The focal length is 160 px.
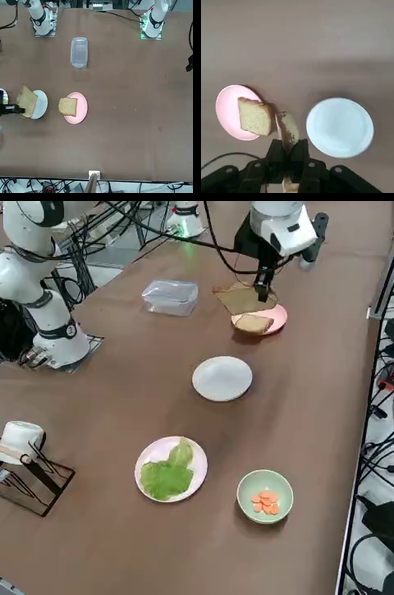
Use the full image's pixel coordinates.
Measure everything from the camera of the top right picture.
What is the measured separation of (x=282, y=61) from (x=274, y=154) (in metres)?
0.373

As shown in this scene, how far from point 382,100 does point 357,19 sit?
21.2cm

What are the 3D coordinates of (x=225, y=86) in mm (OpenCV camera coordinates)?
(-252, -36, 548)

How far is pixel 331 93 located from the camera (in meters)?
0.438

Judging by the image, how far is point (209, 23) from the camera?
501 millimetres

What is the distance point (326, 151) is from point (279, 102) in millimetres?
207

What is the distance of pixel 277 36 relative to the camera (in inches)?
17.48

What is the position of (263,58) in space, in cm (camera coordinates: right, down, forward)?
(-10.4, -11.6, 47.5)

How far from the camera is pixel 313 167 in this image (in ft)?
0.321

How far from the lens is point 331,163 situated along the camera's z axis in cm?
49.5

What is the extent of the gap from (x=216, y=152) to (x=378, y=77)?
26.51 inches

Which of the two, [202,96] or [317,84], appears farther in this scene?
[202,96]

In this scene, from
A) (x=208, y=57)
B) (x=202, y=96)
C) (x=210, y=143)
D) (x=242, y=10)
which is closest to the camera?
(x=242, y=10)

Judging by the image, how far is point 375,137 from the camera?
1.410ft

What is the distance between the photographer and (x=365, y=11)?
362mm

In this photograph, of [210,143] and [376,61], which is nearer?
[376,61]

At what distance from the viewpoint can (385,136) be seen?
421 millimetres
